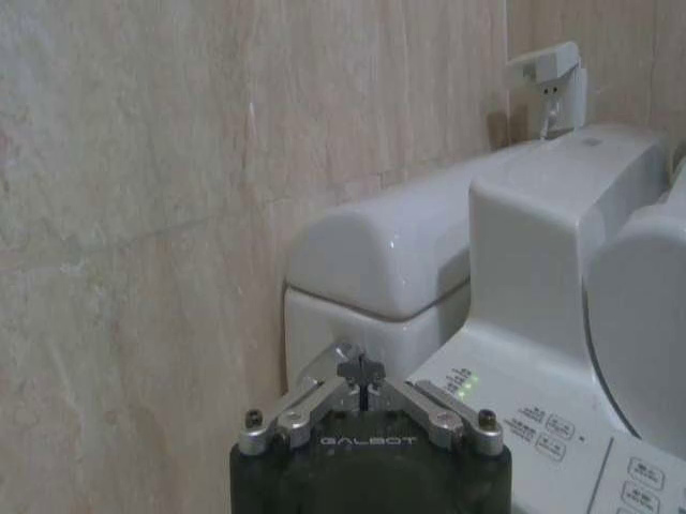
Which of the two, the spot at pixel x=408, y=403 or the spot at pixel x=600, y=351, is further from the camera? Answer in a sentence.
The spot at pixel x=600, y=351 is more distant.

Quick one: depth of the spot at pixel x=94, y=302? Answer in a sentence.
That's 10.4 inches.

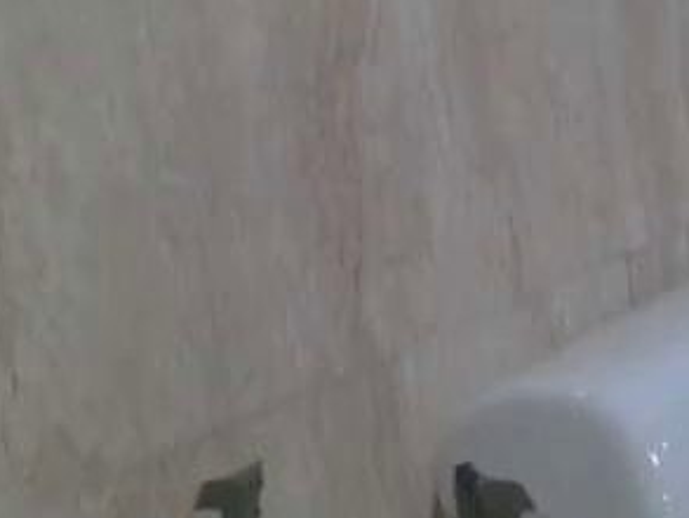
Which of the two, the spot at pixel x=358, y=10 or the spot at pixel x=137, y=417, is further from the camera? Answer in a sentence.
The spot at pixel x=358, y=10 is more distant.

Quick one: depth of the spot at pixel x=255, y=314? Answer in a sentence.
That's 15.1 inches.

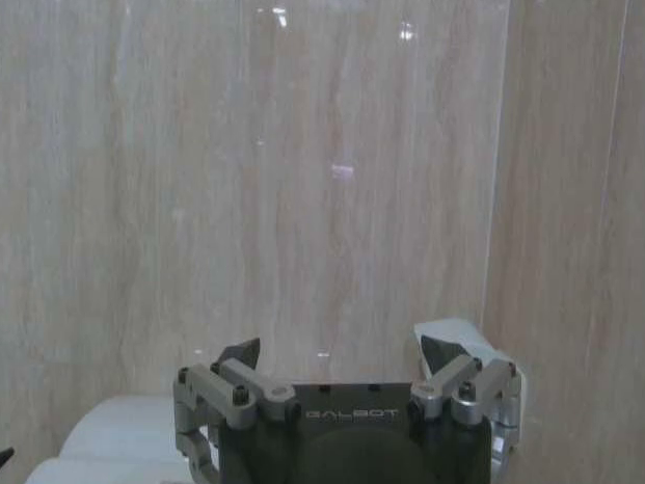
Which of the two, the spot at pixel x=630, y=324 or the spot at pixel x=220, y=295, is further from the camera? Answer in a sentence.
The spot at pixel x=220, y=295 is more distant.

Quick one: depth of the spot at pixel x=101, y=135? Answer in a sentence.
That's 24.0 inches.

